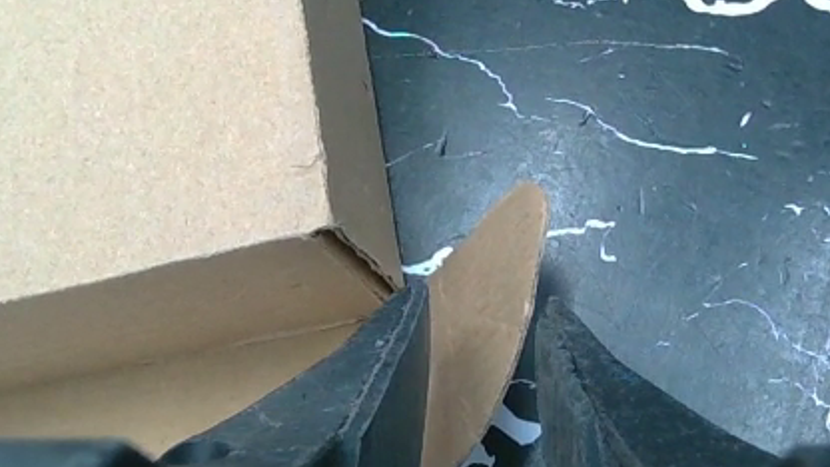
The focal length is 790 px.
the cardboard @ (128,206) lateral side vs the fingertips: left
the cardboard @ (128,206) approach depth from the gripper tips (m): 0.007
